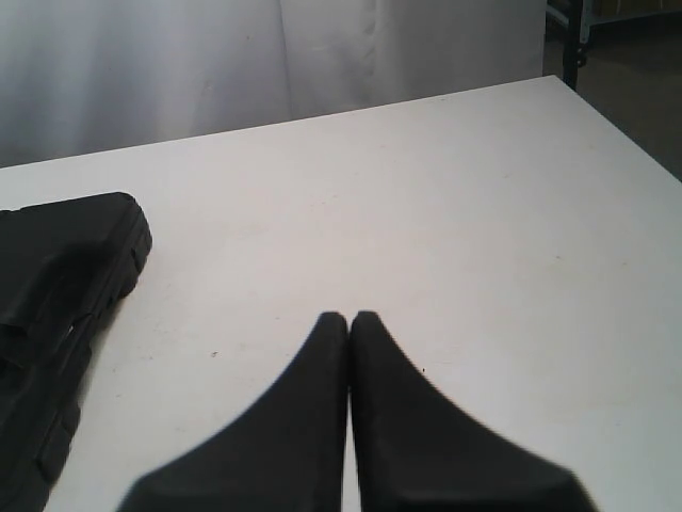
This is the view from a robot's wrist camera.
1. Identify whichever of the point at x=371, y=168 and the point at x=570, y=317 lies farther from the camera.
The point at x=371, y=168 lies farther out.
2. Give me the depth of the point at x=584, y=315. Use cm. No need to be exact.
The point at x=584, y=315 sits about 35 cm away.
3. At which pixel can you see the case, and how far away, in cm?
x=60, y=284, 40 cm
